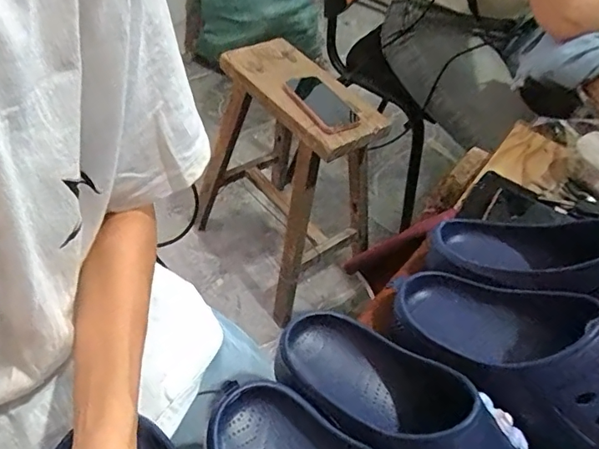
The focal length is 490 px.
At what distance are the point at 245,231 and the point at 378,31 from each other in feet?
2.09

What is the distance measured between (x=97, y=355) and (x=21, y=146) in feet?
0.49

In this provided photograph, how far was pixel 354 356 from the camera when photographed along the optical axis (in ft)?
1.37

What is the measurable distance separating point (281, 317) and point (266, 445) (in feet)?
2.75

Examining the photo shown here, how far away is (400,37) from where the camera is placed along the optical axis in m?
1.17

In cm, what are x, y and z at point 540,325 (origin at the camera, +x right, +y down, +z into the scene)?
(19.2, 8.1, 40.4)

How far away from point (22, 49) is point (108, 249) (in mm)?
171

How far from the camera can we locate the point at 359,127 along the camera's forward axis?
0.95 metres

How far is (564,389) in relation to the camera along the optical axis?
1.156ft

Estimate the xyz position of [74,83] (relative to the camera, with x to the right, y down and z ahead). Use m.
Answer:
(-0.119, -0.075, 0.255)

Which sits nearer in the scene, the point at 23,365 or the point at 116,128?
the point at 116,128

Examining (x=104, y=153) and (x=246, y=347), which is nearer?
(x=104, y=153)

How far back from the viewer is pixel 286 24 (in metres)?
2.06

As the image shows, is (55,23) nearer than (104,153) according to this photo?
Yes

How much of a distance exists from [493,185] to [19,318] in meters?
0.54

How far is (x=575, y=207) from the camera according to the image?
58.0cm

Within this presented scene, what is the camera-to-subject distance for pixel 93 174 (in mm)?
319

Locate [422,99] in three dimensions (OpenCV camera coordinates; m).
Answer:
(0.276, -0.282, 1.128)

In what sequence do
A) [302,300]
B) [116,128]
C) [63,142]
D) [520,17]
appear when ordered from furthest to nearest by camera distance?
1. [302,300]
2. [520,17]
3. [116,128]
4. [63,142]

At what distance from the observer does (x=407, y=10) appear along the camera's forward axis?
114.0cm

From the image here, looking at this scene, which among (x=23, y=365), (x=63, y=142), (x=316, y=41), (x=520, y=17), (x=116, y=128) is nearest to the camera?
(x=63, y=142)

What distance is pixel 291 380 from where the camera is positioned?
37.3 cm

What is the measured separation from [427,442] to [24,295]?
0.876 feet
